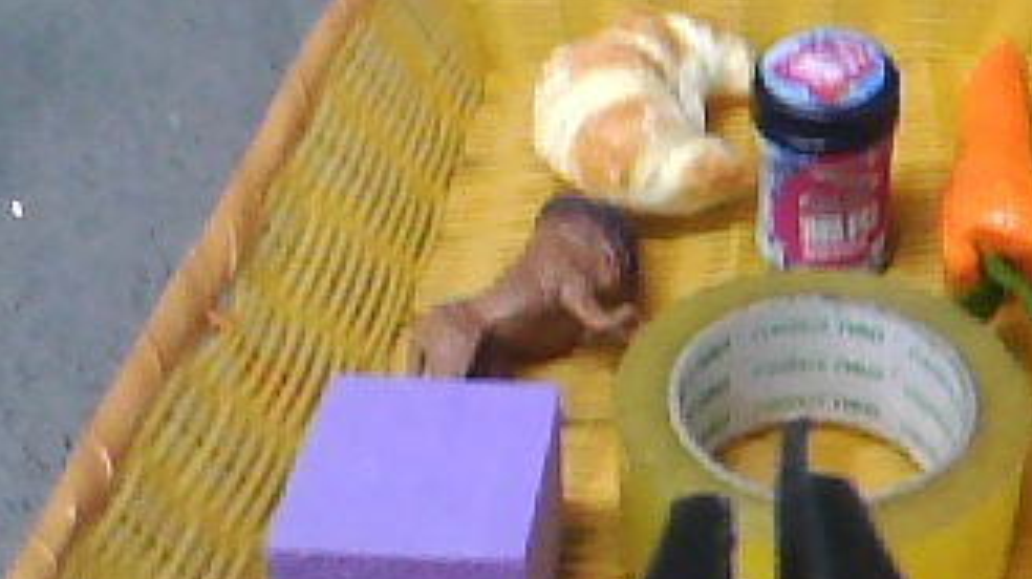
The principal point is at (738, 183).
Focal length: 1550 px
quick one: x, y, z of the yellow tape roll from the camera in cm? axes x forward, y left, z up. (47.0, -2.7, -7.4)
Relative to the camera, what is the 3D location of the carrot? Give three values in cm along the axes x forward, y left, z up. (50.7, -8.5, 0.0)
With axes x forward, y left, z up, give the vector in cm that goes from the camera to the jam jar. (48.5, -2.8, 1.2)
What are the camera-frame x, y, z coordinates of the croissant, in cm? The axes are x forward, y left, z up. (53.7, 3.4, 2.5)
